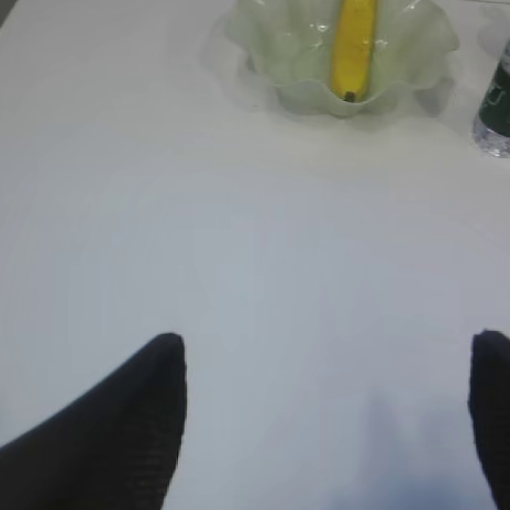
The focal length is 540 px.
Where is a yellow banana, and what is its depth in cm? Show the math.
Pixel: (352, 48)
Opposite edges: (335, 39), (372, 43)
Apparent size = sqrt((372 - 335)^2 + (43 - 39)^2) = 37 px
True size ≈ 3.8 cm
Distance = focal length * true size / apparent size = 540 * 3.8 / 37 = 55.5 cm
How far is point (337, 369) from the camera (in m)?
0.358
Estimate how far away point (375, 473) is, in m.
0.321
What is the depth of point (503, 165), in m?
0.494
